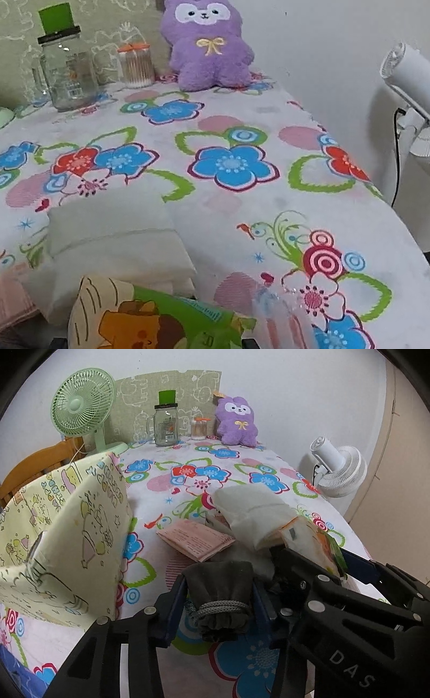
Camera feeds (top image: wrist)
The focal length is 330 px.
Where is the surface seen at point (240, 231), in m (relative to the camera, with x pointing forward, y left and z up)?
(0.226, -0.018, -0.039)

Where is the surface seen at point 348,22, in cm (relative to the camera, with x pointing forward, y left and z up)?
(63.2, -30.1, 35.0)

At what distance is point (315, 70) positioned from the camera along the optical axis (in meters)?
0.686

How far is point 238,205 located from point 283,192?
42 mm

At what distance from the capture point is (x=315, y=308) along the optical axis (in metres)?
0.169

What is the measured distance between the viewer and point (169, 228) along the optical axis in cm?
15.9

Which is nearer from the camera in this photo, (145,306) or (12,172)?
(145,306)

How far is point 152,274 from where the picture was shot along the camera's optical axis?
5.20 inches

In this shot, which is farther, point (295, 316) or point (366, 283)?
point (366, 283)

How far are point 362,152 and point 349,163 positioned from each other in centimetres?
55.4

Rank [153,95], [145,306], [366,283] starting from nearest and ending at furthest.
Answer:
[145,306] < [366,283] < [153,95]

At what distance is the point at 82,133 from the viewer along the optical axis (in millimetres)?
412

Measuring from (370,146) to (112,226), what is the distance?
0.792m

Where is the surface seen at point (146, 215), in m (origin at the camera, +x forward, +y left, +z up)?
(0.167, 0.036, -0.021)

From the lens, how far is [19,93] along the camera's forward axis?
614 millimetres

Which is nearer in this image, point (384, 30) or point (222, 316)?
point (222, 316)

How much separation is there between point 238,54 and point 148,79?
17.3cm

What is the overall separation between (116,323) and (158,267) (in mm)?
45

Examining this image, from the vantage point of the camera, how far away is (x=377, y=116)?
752mm

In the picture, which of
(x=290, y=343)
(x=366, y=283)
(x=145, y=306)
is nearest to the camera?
(x=145, y=306)

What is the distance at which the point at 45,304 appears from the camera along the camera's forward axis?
12.2 centimetres

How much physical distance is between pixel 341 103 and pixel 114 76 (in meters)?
0.503

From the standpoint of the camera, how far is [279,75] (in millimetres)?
684
